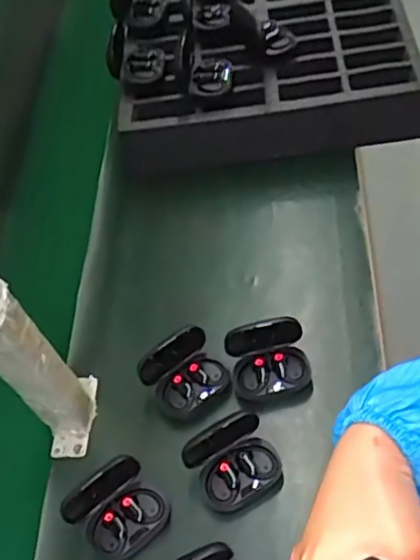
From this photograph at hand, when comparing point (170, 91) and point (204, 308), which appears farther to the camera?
point (170, 91)

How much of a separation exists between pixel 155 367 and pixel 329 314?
0.738 feet

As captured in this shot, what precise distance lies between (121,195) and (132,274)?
4.71 inches

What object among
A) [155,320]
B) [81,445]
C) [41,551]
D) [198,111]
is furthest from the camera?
[198,111]

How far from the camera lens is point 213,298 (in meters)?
0.819

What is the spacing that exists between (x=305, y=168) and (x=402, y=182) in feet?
2.683

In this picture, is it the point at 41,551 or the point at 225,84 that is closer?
the point at 41,551

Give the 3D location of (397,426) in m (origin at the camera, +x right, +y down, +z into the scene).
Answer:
(0.105, 0.081, 0.334)

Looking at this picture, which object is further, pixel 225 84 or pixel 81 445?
pixel 225 84

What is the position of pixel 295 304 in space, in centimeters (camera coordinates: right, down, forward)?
(10.7, 3.1, 77.3)

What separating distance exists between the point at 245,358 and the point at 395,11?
58.4cm

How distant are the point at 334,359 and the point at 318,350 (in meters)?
0.022

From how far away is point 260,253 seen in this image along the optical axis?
2.760 ft

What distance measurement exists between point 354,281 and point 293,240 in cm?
11.1

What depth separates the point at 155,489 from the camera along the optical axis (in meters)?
0.640

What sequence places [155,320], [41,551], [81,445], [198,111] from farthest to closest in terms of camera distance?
[198,111], [155,320], [81,445], [41,551]

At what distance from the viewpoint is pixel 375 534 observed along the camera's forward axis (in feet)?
0.993

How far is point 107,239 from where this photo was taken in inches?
32.98

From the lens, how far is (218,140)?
2.916 ft

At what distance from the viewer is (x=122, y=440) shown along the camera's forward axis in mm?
699

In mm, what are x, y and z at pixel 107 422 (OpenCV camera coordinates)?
(-119, 166, 721)

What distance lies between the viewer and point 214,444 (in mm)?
630

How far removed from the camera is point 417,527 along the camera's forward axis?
303 mm
